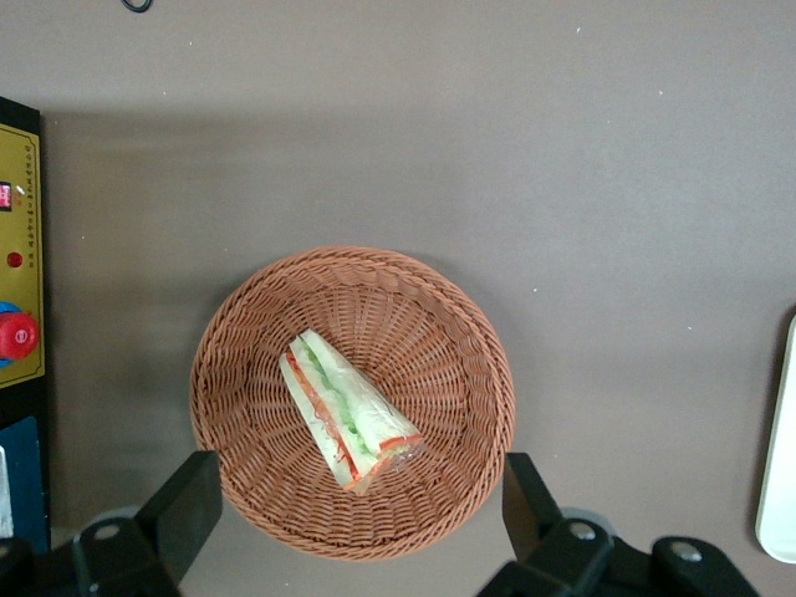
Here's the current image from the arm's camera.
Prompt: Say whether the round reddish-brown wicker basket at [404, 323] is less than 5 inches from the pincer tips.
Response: Nope.

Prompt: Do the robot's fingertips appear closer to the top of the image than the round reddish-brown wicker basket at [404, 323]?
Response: Nope.

